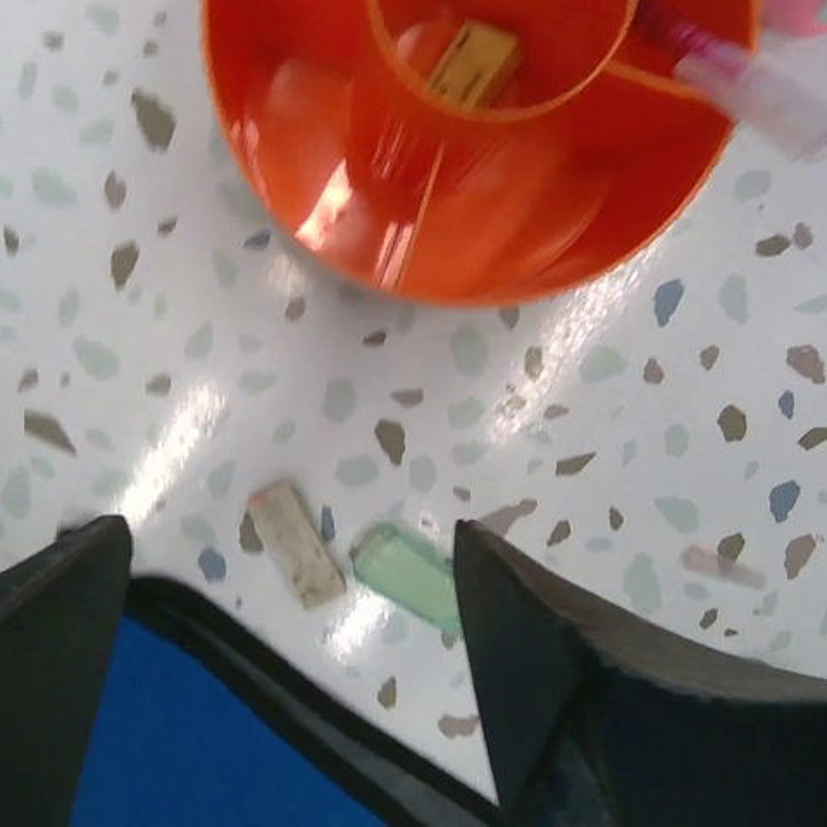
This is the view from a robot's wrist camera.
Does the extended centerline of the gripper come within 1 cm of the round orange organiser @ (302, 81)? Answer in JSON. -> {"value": false}
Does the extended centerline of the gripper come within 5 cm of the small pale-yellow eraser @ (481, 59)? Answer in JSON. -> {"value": false}
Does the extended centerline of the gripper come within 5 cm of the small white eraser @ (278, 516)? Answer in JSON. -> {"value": false}
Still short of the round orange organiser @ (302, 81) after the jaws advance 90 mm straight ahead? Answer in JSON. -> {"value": true}
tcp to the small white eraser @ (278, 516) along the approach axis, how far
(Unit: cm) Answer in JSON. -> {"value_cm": 7.9}
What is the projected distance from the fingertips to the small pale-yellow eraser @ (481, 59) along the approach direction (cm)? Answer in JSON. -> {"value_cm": 15.8}
